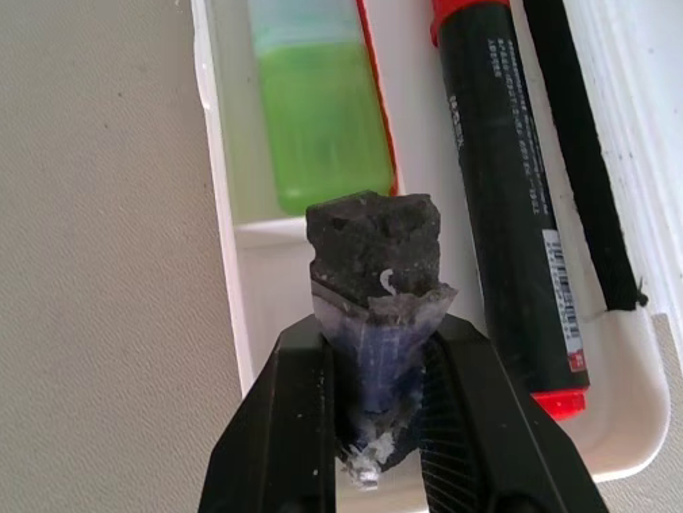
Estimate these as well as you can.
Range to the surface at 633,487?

Depth: 4.9 inches.

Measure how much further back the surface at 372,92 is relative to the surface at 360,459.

The surface at 372,92 is farther by 1.9 inches.

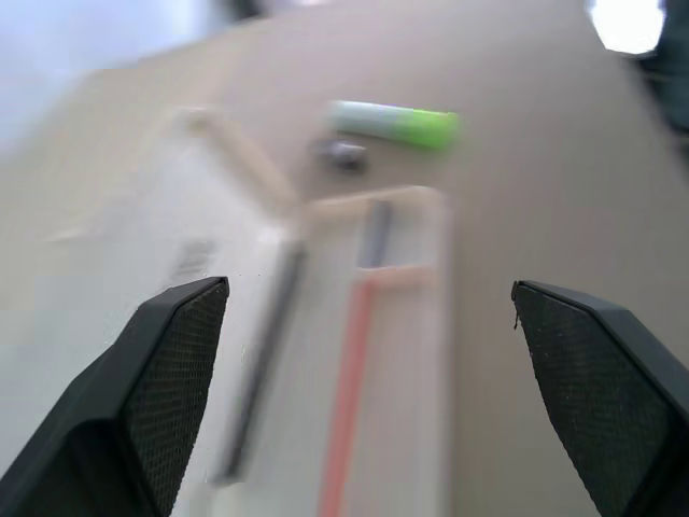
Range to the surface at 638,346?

Depth: 2.6 inches.

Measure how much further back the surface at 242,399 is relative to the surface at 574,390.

The surface at 242,399 is farther by 4.9 inches.

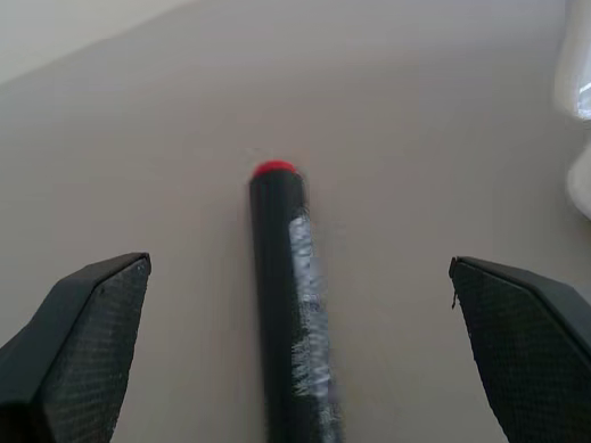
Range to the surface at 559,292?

Depth: 2.9 inches.

